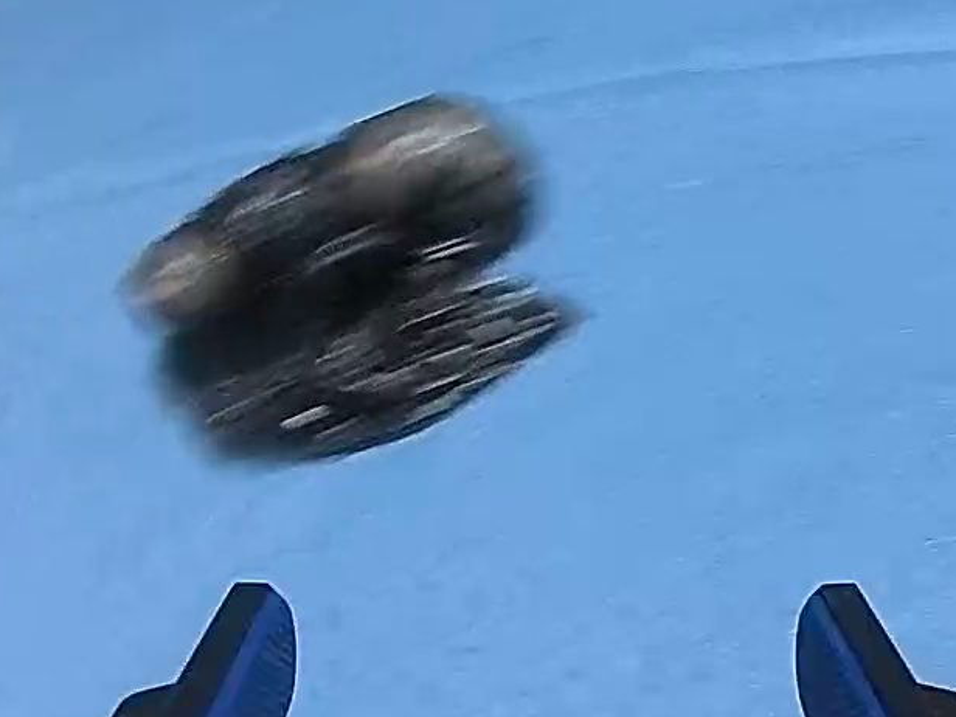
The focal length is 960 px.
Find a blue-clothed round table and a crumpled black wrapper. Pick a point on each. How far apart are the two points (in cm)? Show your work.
Blue-clothed round table: at (849, 224), depth ≈ 26.6 cm
Crumpled black wrapper: at (360, 269), depth ≈ 24.8 cm
Offset in the image plane ≈ 13.8 cm
Depth offset = 26.6 - 24.8 = 1.8 cm
Distance = √(offset in the image plane² + depth offset²) = √(13.8² + 1.8²) = 13.9 cm
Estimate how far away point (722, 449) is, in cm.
23.4
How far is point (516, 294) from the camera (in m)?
0.268
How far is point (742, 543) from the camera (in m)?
0.218
